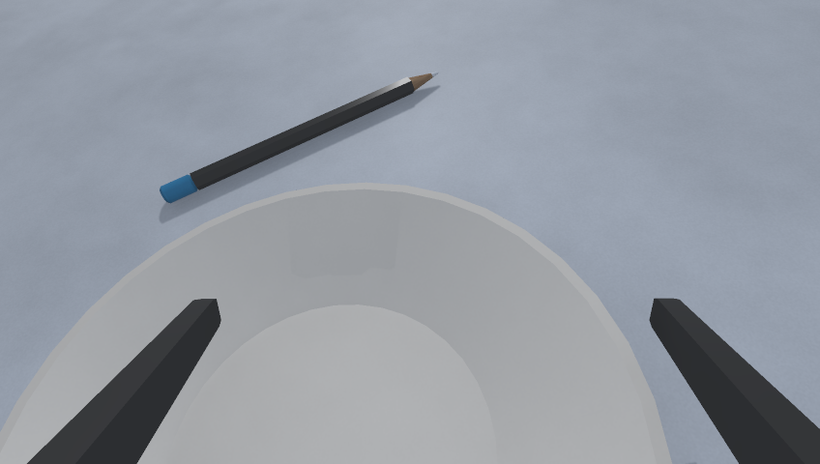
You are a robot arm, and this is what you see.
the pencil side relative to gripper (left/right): left
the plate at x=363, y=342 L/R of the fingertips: left
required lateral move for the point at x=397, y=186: left
